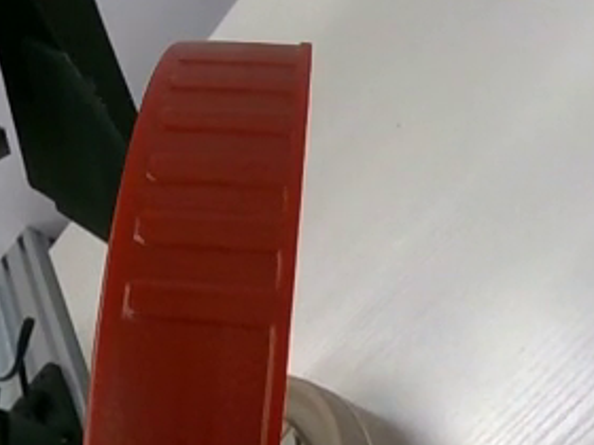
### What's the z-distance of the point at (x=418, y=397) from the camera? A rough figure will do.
~43 centimetres

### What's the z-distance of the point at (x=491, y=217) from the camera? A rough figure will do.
~46 centimetres

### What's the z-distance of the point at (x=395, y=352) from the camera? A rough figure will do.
~46 centimetres

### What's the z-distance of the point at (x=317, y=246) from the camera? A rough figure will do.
~54 centimetres

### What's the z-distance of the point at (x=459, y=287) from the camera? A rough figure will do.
~45 centimetres

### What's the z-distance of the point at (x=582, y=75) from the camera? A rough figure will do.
~46 centimetres

